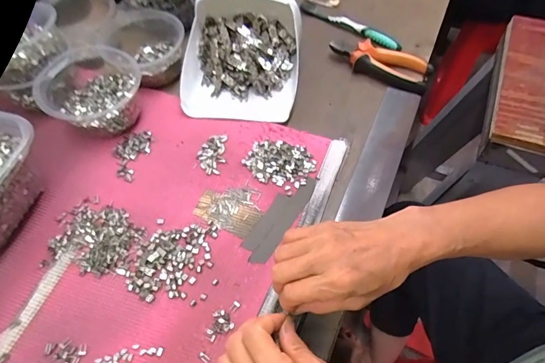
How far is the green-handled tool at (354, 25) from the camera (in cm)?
58.0
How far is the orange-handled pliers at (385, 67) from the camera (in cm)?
53.1
